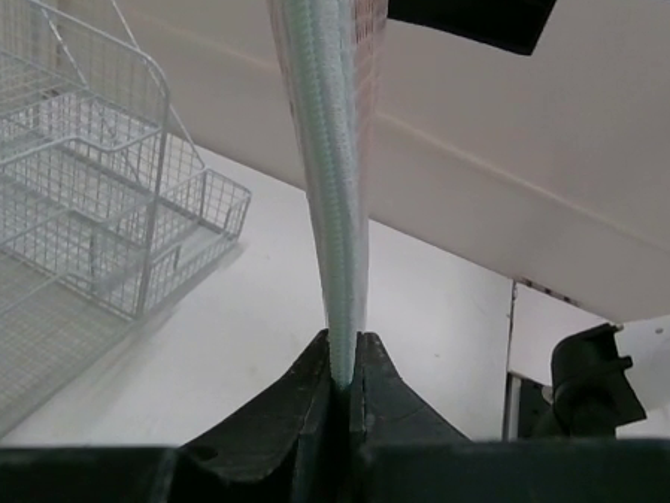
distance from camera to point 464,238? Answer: 0.821 metres
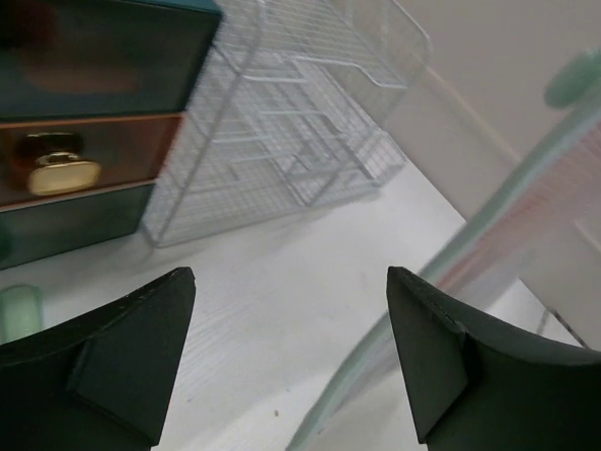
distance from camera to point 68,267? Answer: 0.333 metres
